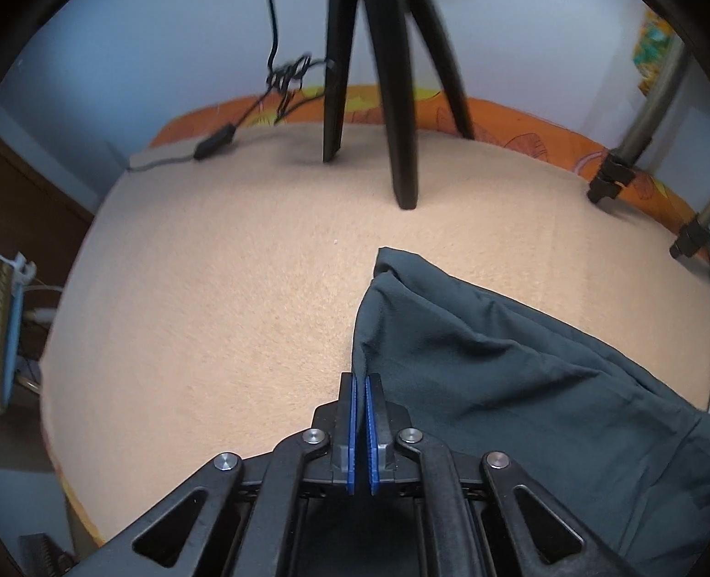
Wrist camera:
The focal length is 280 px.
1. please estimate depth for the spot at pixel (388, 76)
Roughly 11.8 centimetres from the viewpoint.
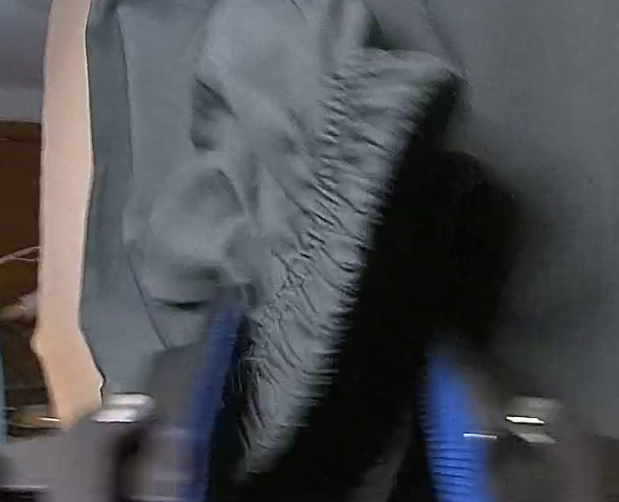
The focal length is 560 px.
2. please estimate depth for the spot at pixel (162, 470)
Roughly 7.0 centimetres from the viewpoint.
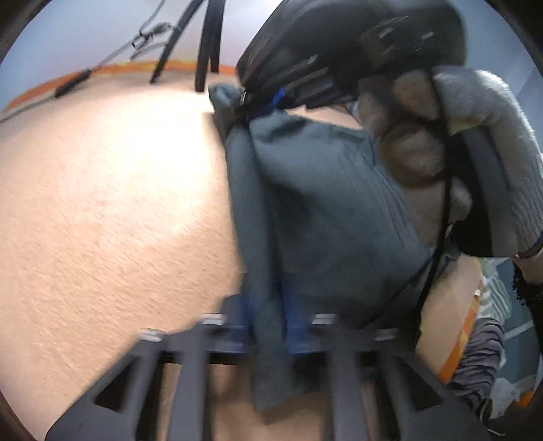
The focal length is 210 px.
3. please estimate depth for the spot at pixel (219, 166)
Roughly 17.5 centimetres from the viewpoint.
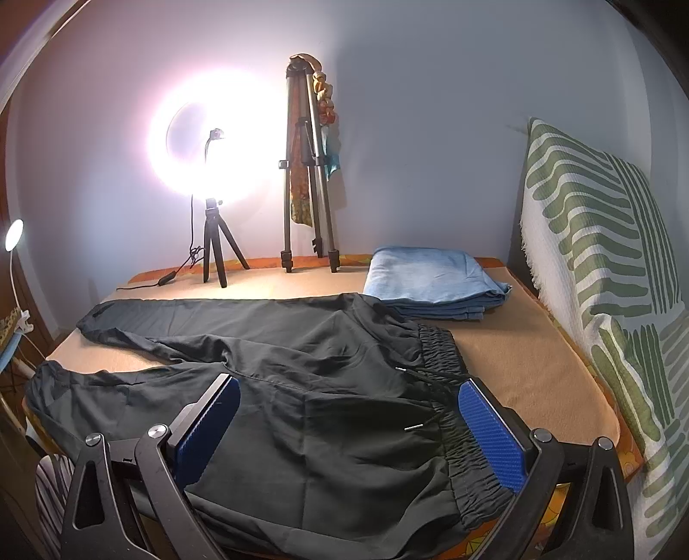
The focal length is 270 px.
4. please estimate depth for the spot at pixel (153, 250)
Roughly 68.2 centimetres from the viewpoint.
